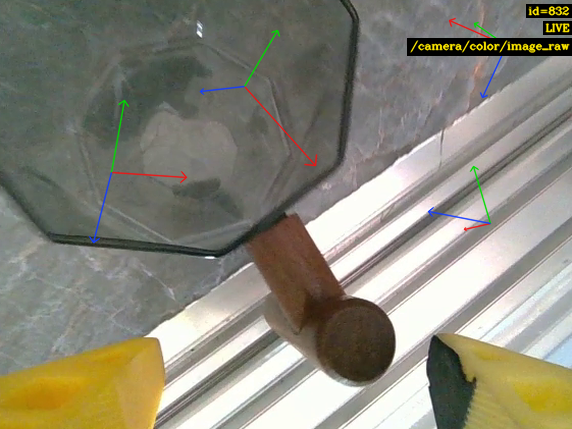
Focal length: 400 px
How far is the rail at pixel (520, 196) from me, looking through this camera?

203 mm

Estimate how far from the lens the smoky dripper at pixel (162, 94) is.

169 mm

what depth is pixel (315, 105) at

182 mm

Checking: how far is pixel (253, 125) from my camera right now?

177 mm

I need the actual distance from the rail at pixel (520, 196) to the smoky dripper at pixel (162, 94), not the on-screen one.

181 mm

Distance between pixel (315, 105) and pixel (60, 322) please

142 mm

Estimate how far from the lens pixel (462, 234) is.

196 mm

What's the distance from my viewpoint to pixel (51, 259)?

161 mm

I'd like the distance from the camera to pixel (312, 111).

182 mm

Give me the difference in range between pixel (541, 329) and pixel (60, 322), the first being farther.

42 mm

